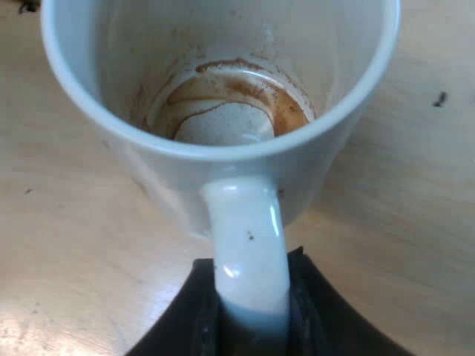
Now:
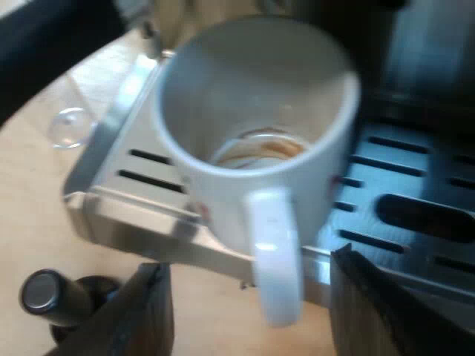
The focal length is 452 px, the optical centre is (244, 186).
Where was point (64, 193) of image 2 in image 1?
out of view
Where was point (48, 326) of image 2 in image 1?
out of view
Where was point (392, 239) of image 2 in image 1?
out of view
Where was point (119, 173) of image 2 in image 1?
out of view
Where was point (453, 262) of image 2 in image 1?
out of view
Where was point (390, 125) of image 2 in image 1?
out of view
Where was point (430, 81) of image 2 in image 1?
out of view
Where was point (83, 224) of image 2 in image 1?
out of view
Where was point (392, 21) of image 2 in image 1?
out of view
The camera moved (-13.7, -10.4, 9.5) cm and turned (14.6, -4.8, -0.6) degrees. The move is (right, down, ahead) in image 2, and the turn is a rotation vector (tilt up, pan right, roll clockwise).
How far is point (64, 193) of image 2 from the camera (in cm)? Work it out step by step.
Match in image 1: out of view, so can't triangulate
Estimated depth ≈ 28.5 cm
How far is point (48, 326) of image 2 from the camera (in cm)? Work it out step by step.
Match in image 1: out of view, so can't triangulate
Estimated depth ≈ 30.0 cm
